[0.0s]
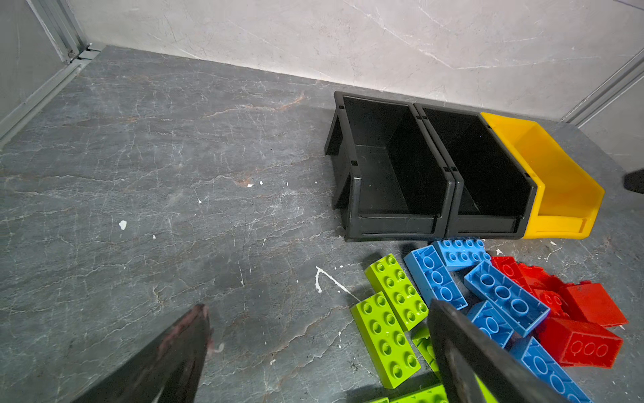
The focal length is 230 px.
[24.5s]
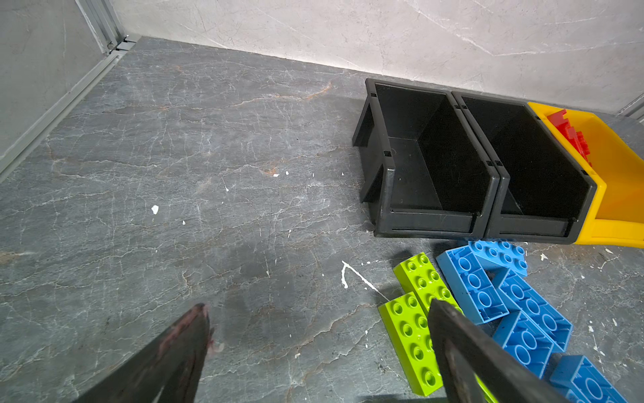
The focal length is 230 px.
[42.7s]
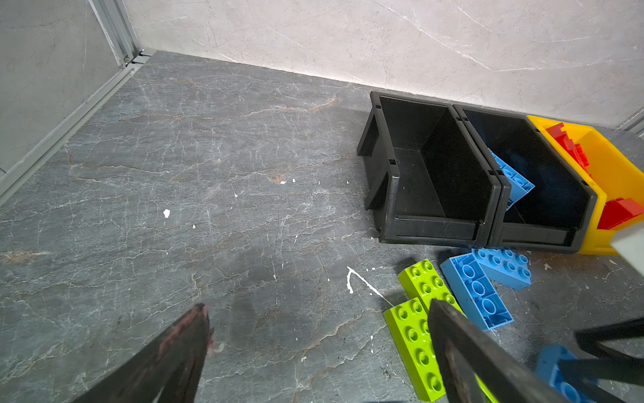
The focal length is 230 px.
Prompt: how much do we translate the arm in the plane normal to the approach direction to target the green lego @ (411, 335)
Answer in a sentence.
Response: In the plane perpendicular to the gripper's axis, the tool must move to align with the green lego @ (411, 335) by 78 millimeters to the right and 102 millimeters down.

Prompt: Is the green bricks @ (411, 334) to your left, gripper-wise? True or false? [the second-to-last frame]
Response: False.

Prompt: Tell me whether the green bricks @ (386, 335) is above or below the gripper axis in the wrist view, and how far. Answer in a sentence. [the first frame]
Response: The TCP, moving up or down in the tool frame to center on the green bricks @ (386, 335), needs to go 110 millimeters down.

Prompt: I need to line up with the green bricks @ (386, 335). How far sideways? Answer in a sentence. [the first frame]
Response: The left-right offset of the green bricks @ (386, 335) with respect to the end effector is 60 millimeters to the right.

